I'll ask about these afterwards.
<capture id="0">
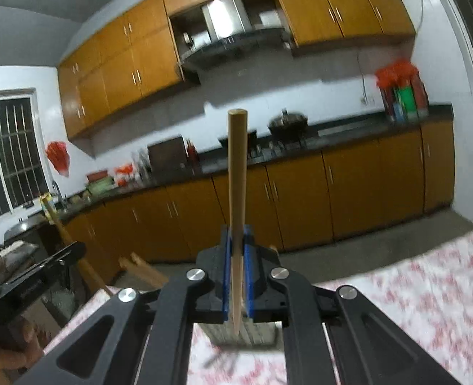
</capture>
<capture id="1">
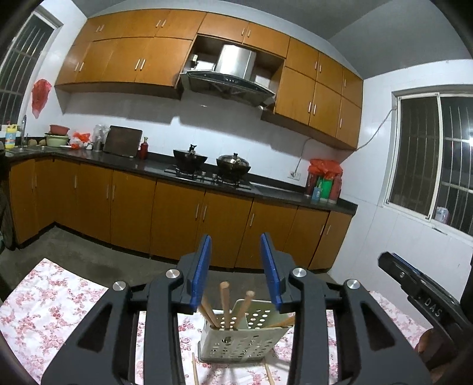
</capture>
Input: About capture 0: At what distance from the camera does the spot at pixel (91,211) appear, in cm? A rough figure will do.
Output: 168 cm
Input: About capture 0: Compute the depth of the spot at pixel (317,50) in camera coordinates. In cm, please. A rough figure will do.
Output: 148 cm
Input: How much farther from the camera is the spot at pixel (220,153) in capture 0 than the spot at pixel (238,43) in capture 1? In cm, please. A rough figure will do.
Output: 72 cm
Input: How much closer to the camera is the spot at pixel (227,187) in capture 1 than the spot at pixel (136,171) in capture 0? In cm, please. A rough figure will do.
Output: 83 cm
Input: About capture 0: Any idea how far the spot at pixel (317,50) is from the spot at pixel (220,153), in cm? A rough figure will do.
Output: 129 cm
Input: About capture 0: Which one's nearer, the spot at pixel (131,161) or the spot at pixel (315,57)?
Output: the spot at pixel (315,57)
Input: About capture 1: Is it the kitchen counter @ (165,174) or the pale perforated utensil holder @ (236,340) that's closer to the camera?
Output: the pale perforated utensil holder
